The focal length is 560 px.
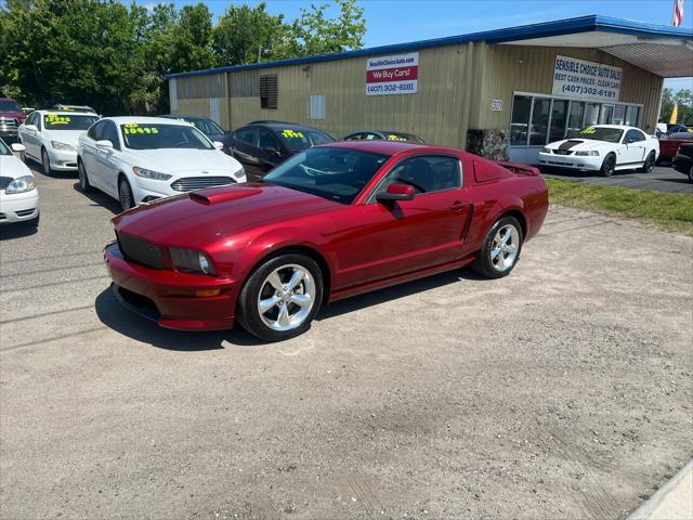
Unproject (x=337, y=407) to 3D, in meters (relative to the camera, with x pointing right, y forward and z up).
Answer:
(-0.06, 3.58, -0.94)

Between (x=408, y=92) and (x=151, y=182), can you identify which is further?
(x=408, y=92)

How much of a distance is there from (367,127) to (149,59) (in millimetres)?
27142

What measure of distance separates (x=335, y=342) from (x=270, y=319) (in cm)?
56

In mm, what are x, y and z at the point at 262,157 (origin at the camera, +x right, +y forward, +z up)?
(-1670, 11180, 2036)

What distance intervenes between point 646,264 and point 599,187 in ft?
21.6

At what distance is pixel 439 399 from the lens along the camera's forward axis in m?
3.75

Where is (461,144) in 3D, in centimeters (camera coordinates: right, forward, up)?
(352, 1717, 352)

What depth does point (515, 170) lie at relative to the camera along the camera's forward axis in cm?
728

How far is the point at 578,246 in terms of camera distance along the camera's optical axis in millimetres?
8391

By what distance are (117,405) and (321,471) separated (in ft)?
4.72

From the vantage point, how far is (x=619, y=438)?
11.2 feet

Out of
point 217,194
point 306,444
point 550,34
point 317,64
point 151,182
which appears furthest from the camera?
point 317,64

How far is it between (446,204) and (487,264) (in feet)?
3.64

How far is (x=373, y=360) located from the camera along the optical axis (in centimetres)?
428

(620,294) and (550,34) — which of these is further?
(550,34)

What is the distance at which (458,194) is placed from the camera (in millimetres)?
5727

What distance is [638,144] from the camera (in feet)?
57.1

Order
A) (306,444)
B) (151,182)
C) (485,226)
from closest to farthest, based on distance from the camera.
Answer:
(306,444), (485,226), (151,182)

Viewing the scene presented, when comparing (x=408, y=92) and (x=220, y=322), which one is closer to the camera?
(x=220, y=322)

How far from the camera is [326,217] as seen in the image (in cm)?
461

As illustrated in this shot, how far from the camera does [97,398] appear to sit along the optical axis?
142 inches

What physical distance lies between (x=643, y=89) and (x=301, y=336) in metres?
25.5
